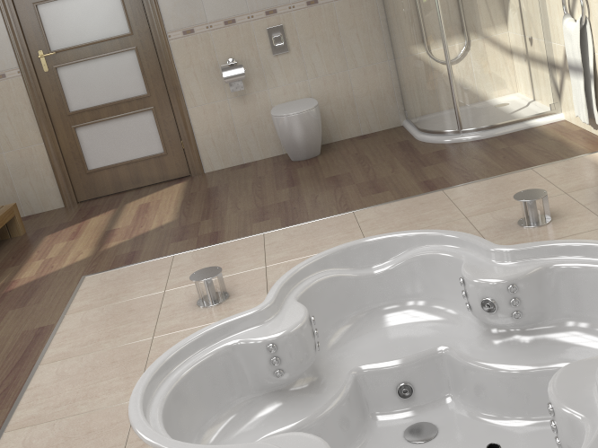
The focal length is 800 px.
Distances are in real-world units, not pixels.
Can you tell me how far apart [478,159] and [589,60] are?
2.73 ft

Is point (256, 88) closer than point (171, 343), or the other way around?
point (171, 343)

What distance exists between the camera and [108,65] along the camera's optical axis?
18.7 feet

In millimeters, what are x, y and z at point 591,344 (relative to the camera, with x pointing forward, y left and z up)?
(3254, -1188, -488)

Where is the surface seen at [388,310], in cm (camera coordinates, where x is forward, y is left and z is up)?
(387, -43, -41)

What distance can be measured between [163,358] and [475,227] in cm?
155

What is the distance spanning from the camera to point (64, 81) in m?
5.71

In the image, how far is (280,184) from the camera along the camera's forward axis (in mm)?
5180

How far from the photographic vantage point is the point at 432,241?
3734mm

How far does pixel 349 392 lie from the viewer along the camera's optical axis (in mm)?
3444

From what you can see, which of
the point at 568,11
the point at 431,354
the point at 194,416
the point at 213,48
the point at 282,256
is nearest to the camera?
the point at 194,416

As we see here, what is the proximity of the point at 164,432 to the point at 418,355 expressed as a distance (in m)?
1.26

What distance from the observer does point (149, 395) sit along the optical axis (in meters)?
2.99

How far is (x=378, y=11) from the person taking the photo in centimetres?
566

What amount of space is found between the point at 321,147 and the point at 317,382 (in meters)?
2.69

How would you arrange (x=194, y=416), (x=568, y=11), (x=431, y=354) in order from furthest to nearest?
(x=568, y=11) → (x=431, y=354) → (x=194, y=416)

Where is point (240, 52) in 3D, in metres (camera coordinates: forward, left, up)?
(5.69, 0.42, 1.24)

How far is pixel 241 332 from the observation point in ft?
11.0

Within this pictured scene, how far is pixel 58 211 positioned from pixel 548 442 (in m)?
3.97

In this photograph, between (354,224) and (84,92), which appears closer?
(354,224)

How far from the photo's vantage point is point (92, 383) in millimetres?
3124

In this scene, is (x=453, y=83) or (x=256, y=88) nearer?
(x=453, y=83)

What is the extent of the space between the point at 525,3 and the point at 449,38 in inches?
20.1
